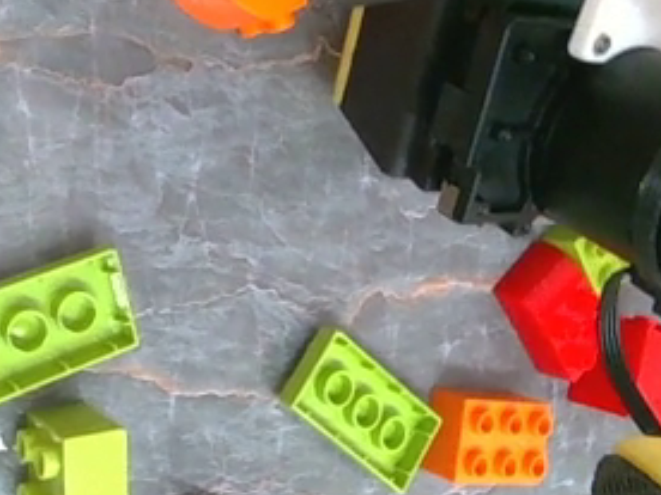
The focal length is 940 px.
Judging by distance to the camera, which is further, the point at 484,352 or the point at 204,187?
the point at 484,352

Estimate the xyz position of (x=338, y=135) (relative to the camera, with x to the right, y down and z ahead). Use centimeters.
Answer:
(0.3, -4.2, 34.6)

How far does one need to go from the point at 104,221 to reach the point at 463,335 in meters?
0.165

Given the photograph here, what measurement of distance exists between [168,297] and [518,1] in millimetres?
143

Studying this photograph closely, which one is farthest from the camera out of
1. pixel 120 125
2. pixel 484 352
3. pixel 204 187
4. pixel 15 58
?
pixel 484 352

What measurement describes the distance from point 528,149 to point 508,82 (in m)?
0.023

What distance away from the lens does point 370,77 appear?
29.8cm

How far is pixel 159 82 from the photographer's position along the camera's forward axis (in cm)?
30.0

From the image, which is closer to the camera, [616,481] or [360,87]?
[616,481]

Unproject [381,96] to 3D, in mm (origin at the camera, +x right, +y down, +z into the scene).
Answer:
(16, -47, 294)

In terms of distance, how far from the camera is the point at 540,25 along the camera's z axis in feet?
0.825

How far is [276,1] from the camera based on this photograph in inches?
11.30

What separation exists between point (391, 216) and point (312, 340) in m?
0.057

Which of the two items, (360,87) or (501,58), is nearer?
(501,58)

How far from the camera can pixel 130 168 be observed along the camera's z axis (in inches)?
11.70

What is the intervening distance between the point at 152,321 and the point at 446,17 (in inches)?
5.26

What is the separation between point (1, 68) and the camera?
268 millimetres

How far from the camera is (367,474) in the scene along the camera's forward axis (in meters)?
0.369

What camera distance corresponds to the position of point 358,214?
355 mm

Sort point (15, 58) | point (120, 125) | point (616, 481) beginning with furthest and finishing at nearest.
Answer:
point (120, 125), point (15, 58), point (616, 481)

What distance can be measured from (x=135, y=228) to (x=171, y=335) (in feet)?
0.126

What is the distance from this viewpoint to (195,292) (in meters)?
0.316

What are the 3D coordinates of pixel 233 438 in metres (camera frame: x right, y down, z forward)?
(-0.034, 0.065, 0.331)
